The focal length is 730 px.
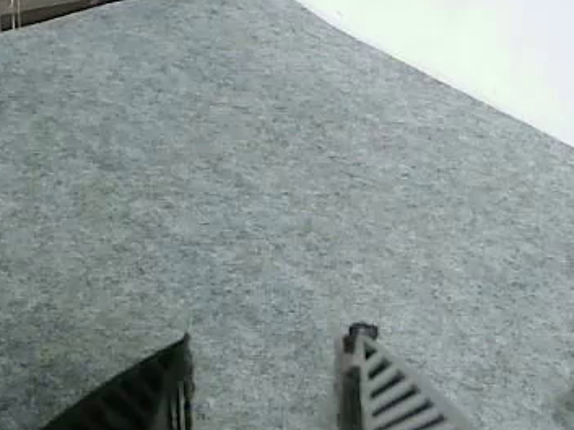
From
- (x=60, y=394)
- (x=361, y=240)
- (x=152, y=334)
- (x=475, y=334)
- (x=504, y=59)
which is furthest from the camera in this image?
(x=504, y=59)

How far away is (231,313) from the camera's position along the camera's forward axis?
0.317m

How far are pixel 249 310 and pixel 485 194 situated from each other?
0.174 metres

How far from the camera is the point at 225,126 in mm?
434

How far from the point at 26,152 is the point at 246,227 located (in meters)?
0.124

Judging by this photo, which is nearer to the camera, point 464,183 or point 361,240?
point 361,240

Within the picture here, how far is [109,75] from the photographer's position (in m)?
0.455

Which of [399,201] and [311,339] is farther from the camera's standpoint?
[399,201]

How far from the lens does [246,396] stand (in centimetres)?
28.5

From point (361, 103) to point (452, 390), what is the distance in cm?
23.2

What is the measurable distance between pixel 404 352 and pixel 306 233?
8.3 centimetres

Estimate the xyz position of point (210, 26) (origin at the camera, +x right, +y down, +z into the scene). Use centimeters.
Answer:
(-5.5, -13.6, 53.4)

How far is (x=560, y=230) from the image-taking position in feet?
1.350

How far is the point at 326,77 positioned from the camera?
0.506 metres

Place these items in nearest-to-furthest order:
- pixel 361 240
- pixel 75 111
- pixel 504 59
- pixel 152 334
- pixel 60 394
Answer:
pixel 60 394 < pixel 152 334 < pixel 361 240 < pixel 75 111 < pixel 504 59

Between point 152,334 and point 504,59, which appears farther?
point 504,59

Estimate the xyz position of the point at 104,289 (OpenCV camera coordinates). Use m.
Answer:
(-0.079, 0.032, 0.315)

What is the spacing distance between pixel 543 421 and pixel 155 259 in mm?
179

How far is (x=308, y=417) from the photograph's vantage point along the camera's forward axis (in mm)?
282

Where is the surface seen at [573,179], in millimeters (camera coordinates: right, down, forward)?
(170, -21, 455)

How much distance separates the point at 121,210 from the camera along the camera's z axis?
358mm

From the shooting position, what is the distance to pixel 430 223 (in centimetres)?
39.7

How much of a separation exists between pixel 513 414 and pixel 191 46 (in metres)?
0.322
